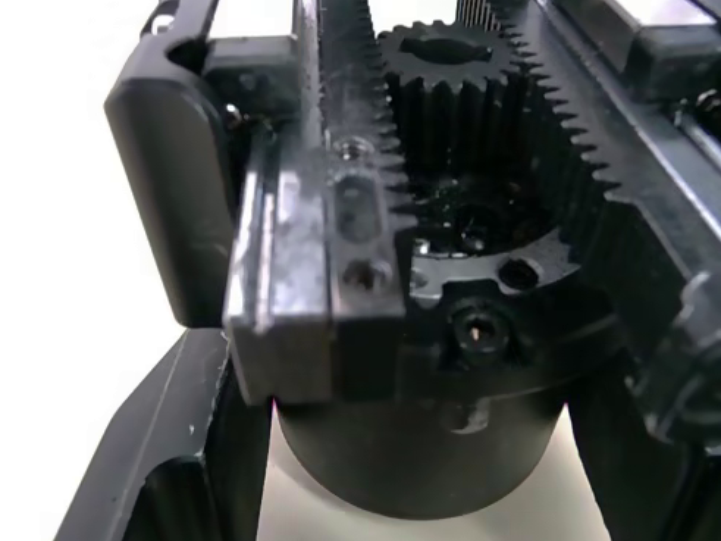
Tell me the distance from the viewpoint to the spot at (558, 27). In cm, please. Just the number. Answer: 6.1
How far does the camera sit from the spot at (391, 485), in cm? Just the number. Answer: 8.0
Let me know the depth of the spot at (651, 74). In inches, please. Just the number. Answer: 2.1
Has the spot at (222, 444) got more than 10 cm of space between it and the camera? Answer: No
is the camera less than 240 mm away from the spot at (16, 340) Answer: Yes
